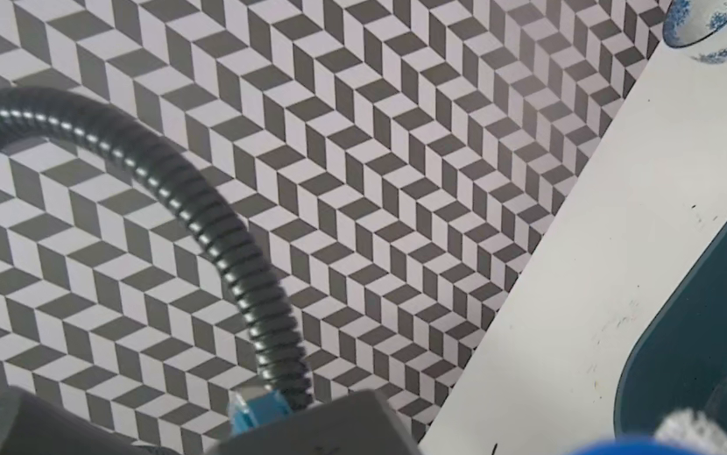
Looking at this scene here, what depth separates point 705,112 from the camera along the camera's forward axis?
44.8cm

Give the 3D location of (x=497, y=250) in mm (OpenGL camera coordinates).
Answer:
(144, -23, -624)

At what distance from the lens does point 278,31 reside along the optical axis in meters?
0.567

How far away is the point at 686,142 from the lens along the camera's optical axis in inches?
17.77

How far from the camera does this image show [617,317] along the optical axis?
0.411 meters

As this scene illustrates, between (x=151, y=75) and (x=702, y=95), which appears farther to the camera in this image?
(x=151, y=75)

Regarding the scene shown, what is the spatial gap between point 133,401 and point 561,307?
40.1cm

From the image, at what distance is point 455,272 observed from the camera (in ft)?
2.046

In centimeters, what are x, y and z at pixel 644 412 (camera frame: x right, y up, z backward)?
(14.5, -9.0, -27.5)

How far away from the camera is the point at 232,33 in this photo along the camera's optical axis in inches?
22.16

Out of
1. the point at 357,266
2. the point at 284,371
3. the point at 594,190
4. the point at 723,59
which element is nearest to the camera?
the point at 284,371

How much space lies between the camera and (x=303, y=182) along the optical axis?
23.20 inches

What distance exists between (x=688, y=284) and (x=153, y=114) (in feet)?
1.476

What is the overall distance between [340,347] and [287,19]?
28.3cm

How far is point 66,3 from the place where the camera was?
0.549 m

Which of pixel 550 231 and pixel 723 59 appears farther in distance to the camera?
pixel 550 231

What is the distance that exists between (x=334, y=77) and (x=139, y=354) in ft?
0.955

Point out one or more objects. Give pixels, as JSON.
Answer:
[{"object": "cloth", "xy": [722, 443]}]
